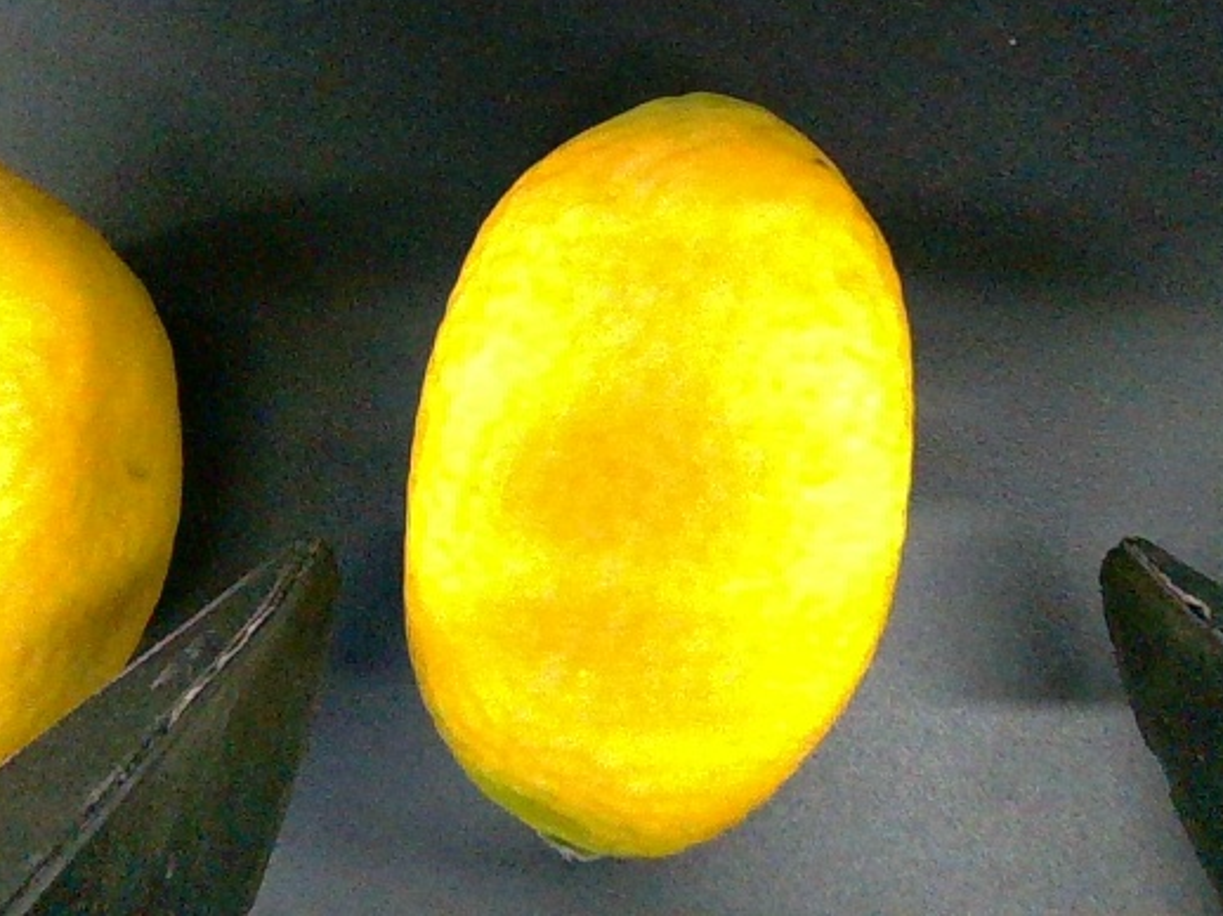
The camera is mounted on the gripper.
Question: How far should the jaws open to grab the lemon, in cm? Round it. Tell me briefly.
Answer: Looks like 5cm.

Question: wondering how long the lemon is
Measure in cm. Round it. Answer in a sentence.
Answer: I make the lemon about 7cm.

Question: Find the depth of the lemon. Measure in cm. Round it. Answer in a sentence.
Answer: It's roughly 8cm from the lens.

